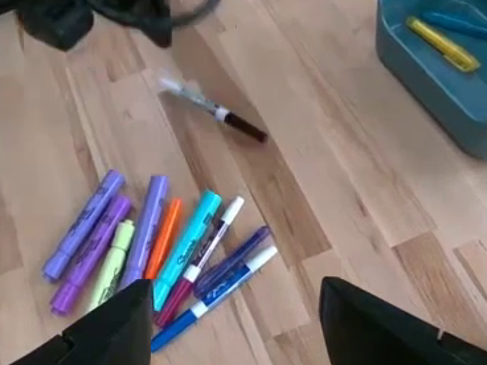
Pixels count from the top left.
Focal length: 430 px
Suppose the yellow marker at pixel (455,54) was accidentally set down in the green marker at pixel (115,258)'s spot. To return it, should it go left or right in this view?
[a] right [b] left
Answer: [a] right
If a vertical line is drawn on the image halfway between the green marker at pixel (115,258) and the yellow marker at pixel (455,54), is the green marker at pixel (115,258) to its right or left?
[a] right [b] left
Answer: [b] left
